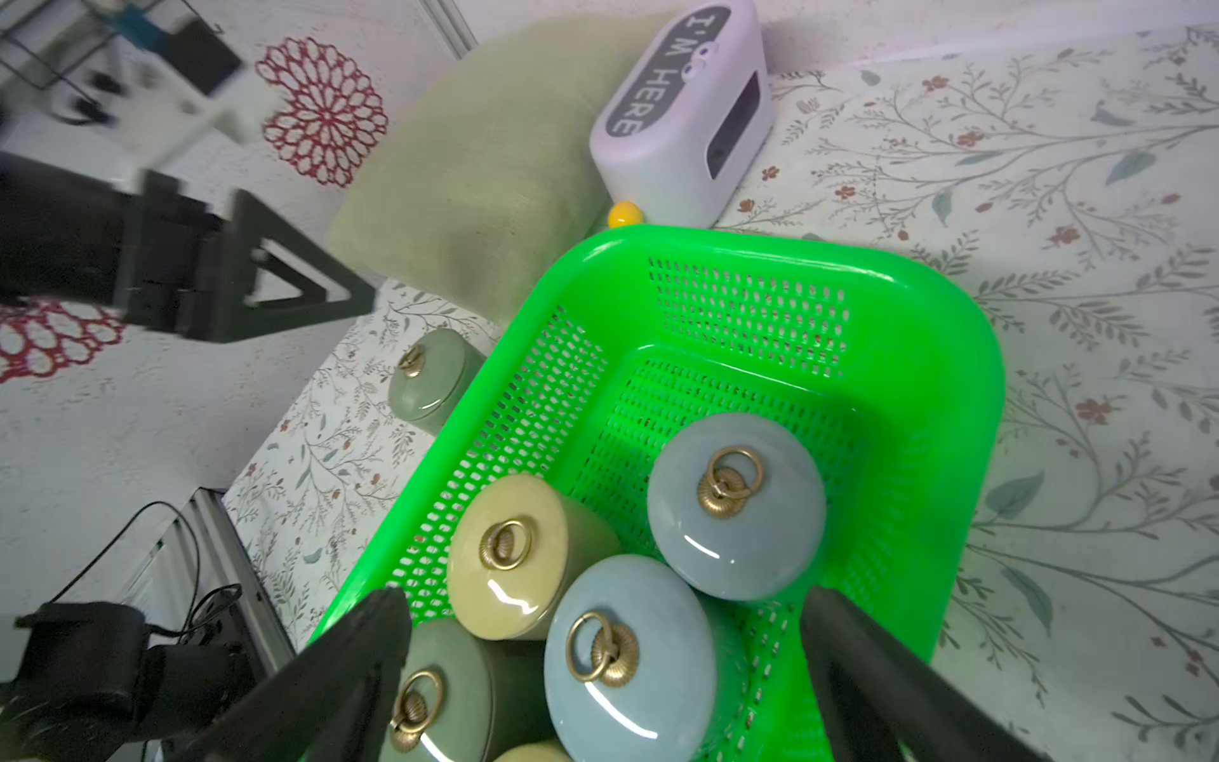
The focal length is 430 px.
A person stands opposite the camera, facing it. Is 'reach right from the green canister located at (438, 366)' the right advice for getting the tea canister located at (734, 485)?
no
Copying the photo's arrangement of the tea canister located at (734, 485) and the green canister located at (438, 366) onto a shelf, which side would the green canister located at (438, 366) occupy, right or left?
left
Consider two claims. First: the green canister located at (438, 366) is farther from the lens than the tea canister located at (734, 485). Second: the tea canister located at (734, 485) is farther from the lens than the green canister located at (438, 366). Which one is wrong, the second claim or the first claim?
the second claim
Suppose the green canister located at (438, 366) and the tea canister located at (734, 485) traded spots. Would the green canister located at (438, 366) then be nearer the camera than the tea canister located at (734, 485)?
yes
